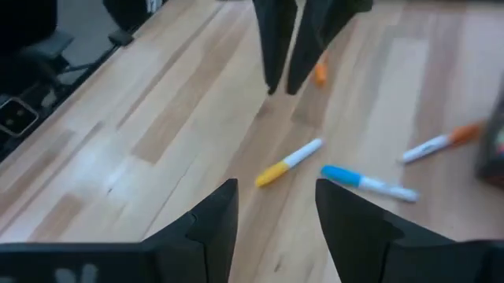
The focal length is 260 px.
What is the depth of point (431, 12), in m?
0.377
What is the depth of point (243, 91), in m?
0.354
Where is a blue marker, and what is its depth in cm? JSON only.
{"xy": [340, 175], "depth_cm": 25.4}
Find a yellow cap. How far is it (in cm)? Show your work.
Pixel: (273, 172)
Edges: (256, 184), (286, 163)
Size in the image = sqrt((286 - 256)^2 + (184 - 163)^2) = 37 px
True size: about 3.9 cm
Depth = focal length * true size / size in the image = 260 * 3.9 / 37 = 27.4 cm
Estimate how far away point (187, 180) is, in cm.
29.3
